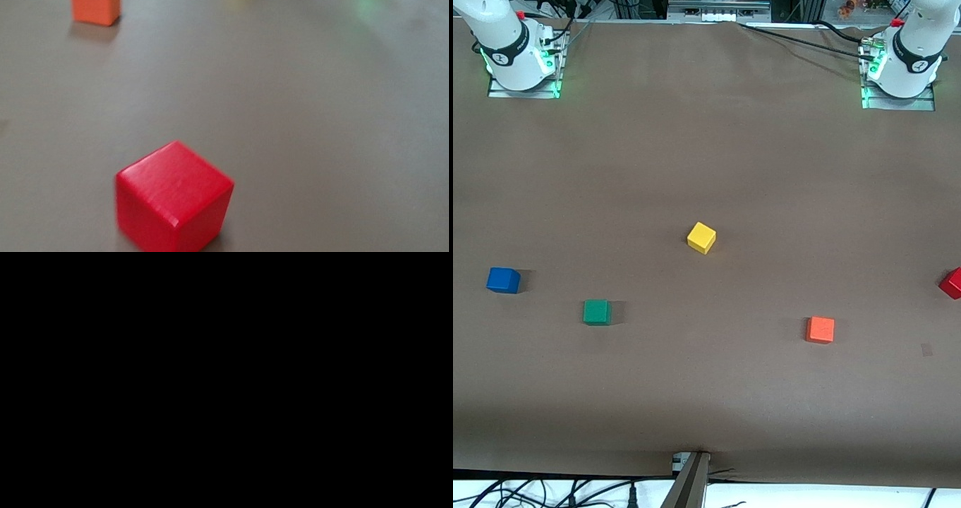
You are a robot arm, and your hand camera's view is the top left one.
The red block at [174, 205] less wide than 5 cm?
No.
